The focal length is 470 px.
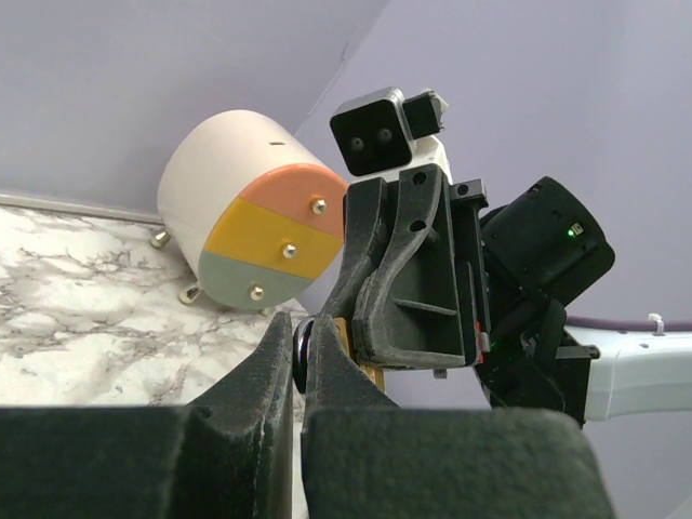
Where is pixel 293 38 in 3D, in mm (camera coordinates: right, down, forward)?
(-85, -354, 749)

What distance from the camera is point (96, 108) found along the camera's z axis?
0.587 metres

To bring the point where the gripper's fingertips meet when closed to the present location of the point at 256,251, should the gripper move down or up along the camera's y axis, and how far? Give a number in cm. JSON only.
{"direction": "up", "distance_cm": 3.1}

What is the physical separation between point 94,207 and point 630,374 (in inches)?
26.54

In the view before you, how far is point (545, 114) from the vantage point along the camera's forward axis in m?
0.739

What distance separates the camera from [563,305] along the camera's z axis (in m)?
0.315

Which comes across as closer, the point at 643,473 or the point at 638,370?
the point at 638,370

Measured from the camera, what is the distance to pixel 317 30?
2.540 feet

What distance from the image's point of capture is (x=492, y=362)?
0.316 m

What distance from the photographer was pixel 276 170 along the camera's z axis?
0.562 meters

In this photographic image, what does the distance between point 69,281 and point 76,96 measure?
9.04 inches

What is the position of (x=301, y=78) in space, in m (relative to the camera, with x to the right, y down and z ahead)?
(-0.080, -0.318, 0.823)

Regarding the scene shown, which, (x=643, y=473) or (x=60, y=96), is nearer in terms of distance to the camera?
(x=60, y=96)

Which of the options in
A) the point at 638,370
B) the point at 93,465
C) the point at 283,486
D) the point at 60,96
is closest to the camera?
the point at 93,465

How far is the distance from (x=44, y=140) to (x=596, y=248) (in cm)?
61.3

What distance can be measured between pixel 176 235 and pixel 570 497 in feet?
2.169

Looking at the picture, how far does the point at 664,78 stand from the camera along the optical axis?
2.206 feet

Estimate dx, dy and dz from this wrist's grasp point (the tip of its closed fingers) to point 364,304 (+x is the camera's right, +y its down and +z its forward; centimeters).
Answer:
(1.9, -0.4, 2.2)

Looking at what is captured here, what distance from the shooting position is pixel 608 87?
2.304ft

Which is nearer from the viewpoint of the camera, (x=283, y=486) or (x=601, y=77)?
(x=283, y=486)

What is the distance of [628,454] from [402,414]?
2.694 ft

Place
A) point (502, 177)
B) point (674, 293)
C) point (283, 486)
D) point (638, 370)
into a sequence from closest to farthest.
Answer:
1. point (283, 486)
2. point (638, 370)
3. point (674, 293)
4. point (502, 177)

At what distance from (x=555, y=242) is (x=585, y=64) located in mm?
552

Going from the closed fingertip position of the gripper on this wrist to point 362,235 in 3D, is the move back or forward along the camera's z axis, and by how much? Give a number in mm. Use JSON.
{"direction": "forward", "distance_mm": 80}

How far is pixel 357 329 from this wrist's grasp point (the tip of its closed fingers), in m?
0.021

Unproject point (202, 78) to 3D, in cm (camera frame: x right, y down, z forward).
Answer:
(-20.8, -26.3, 67.3)

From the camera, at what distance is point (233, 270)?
0.615 m
